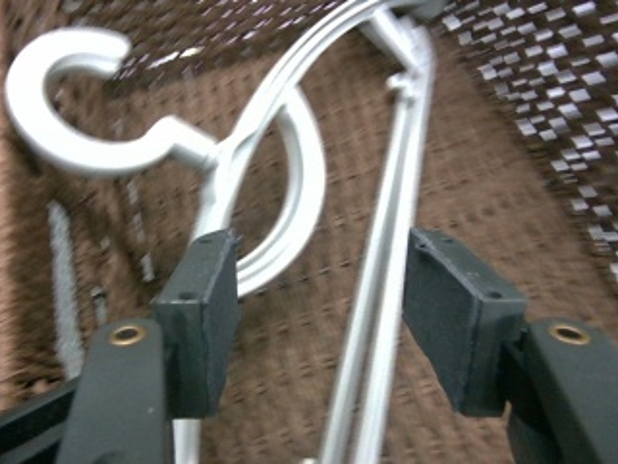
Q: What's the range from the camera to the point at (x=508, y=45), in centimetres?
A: It's 25.8 cm away.
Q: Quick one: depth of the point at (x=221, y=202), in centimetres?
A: Maybe 17.7 cm.
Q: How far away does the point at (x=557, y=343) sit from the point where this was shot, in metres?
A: 0.066 m from the camera.
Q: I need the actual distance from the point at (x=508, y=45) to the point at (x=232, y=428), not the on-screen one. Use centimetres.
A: Somewhere around 26.7 cm.
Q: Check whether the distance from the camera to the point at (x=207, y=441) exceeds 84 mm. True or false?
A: true
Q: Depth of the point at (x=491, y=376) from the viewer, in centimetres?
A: It's about 7.8 cm away.
